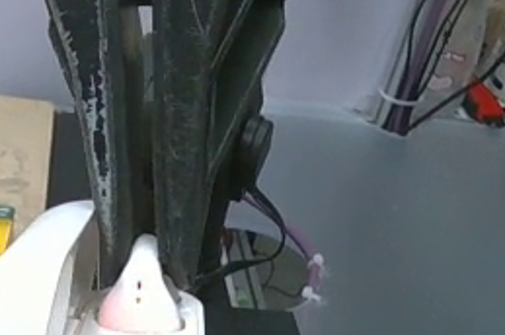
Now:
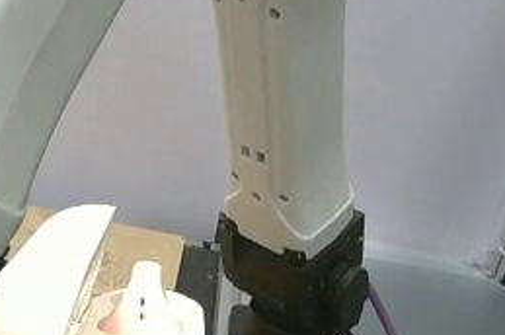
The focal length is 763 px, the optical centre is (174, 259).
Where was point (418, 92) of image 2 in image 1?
out of view
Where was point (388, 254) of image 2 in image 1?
[270, 105]
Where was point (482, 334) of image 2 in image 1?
[369, 182]
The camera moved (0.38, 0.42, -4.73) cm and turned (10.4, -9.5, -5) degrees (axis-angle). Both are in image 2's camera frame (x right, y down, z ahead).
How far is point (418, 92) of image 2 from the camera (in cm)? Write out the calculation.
Match in image 1: out of view, so can't triangulate
Estimated depth: about 72.6 cm
